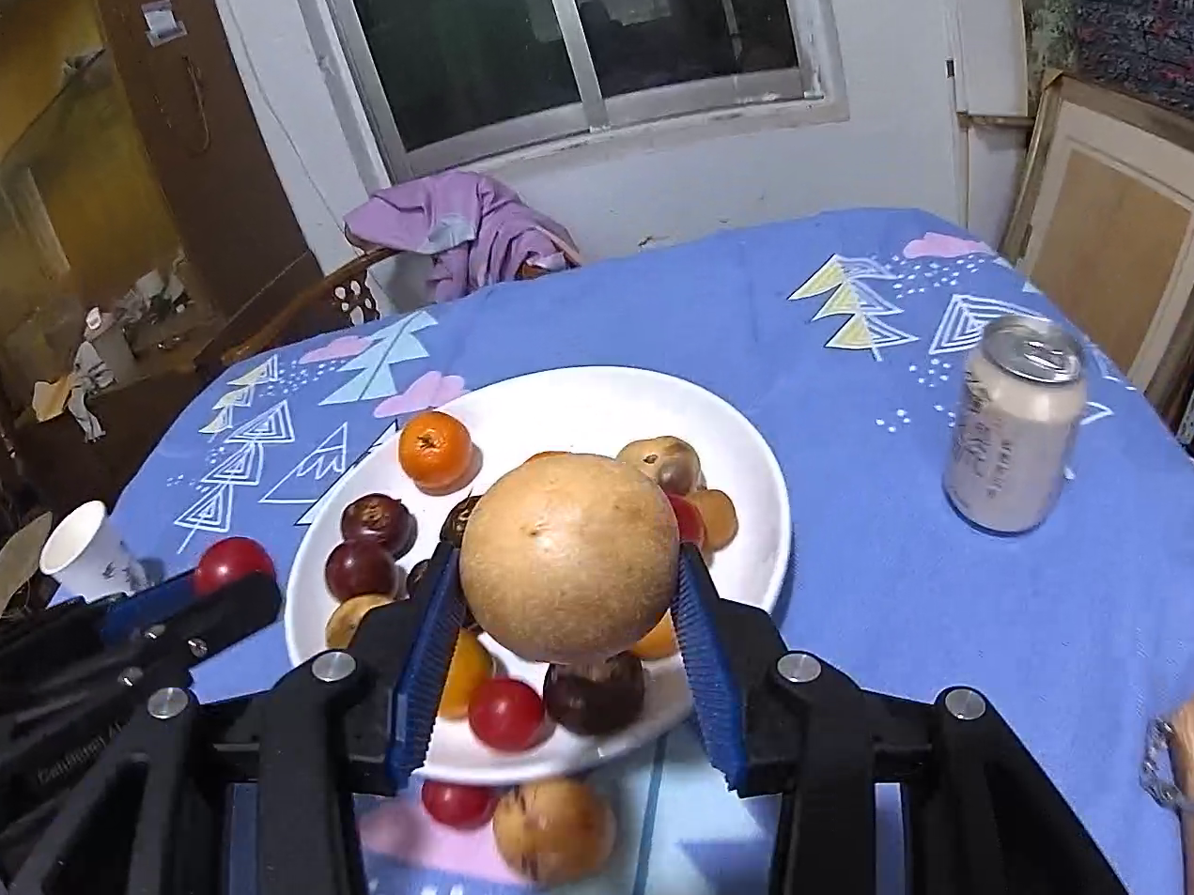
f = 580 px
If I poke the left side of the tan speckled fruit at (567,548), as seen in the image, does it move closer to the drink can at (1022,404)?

Yes

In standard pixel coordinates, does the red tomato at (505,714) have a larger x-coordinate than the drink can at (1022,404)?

No

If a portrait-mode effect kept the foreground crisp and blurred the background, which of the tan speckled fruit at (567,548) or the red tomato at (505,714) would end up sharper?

The tan speckled fruit

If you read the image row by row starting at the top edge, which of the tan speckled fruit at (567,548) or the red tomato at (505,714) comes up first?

The tan speckled fruit

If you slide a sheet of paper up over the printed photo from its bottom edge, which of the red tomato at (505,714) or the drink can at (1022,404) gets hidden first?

The red tomato

